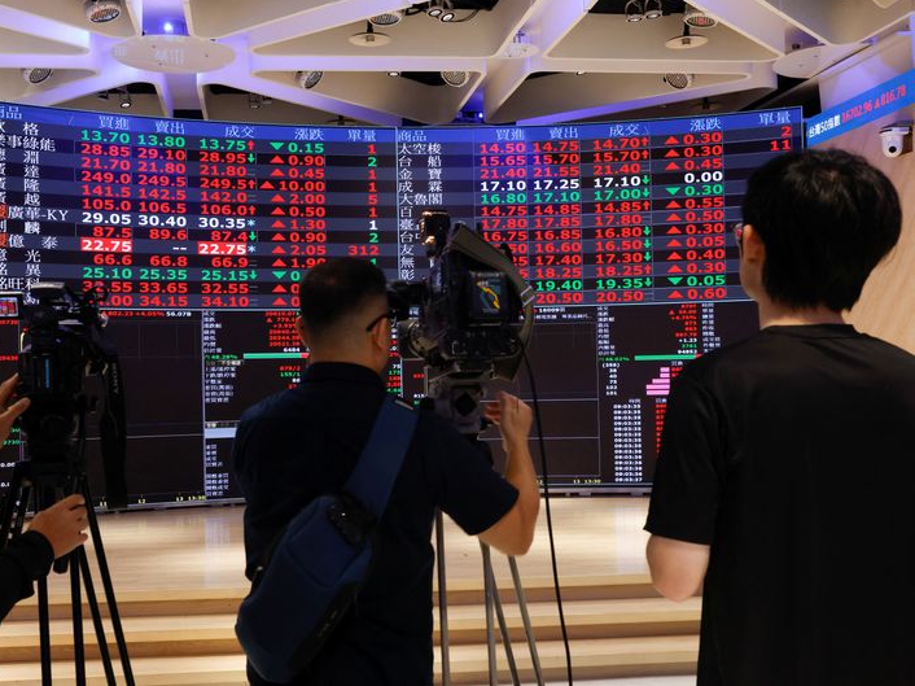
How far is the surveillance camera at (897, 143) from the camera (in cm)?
518.8
